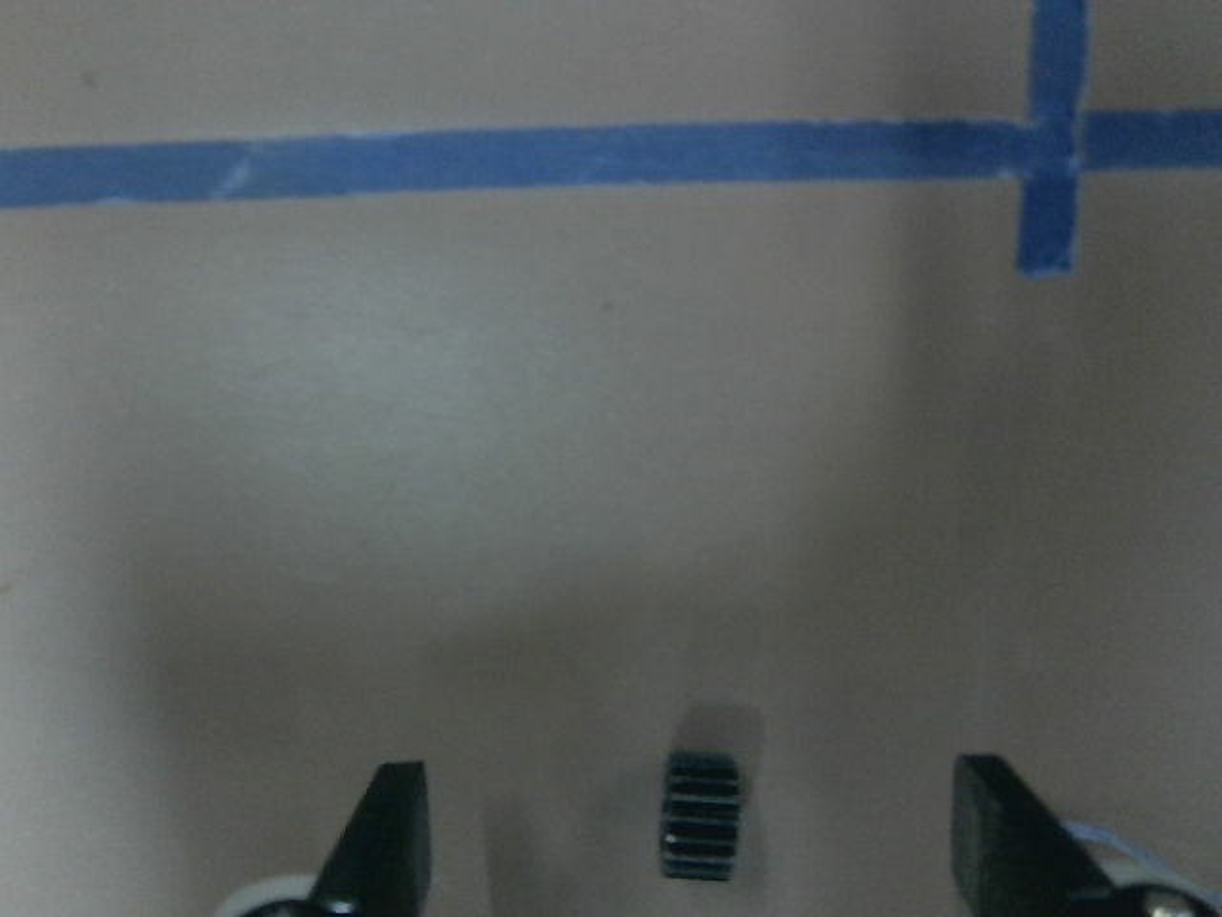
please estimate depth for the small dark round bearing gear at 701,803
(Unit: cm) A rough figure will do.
17 cm

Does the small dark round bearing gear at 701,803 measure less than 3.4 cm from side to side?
yes

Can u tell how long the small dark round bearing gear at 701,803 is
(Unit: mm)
24 mm

